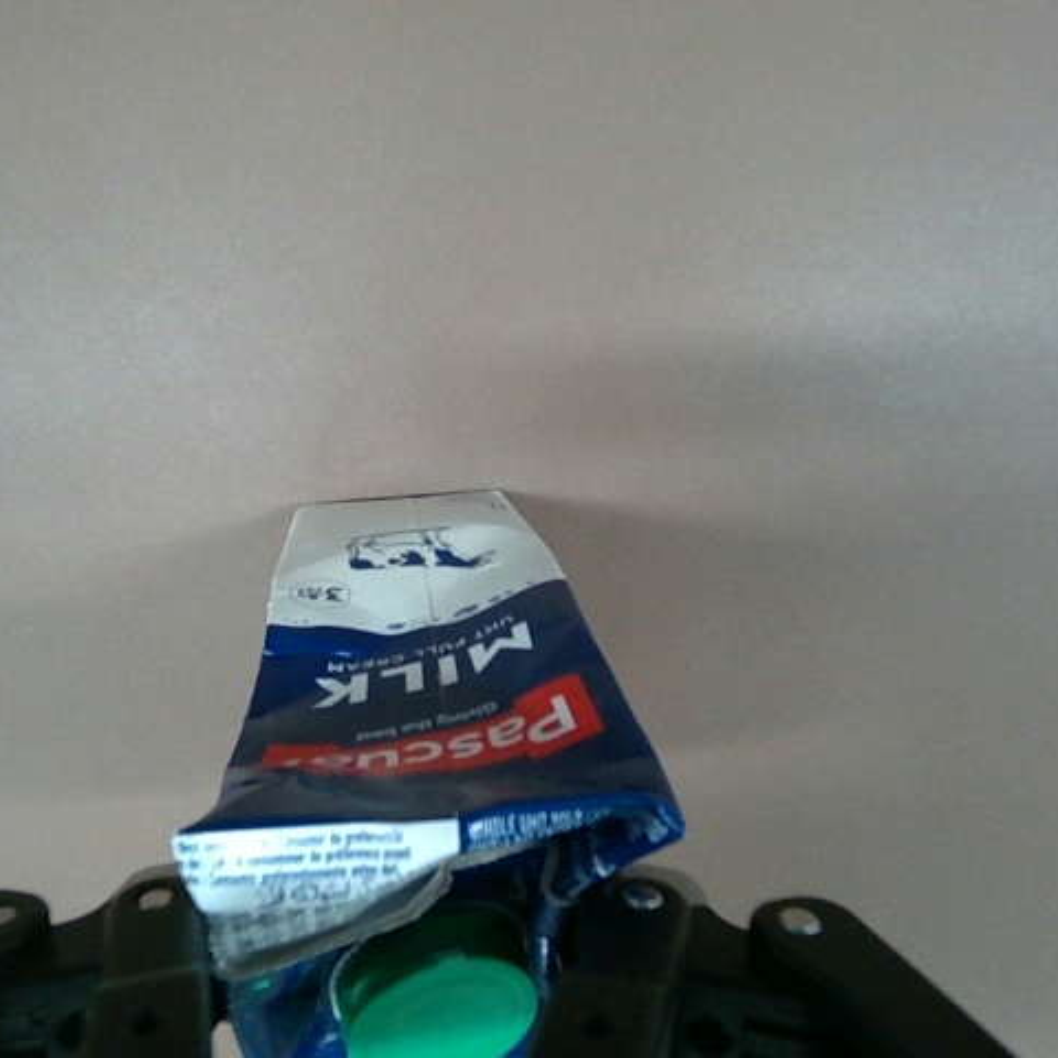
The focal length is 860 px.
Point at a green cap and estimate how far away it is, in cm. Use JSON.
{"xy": [441, 986], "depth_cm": 11.8}
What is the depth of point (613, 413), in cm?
30.0
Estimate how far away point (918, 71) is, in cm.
28.1
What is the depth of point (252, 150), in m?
0.28
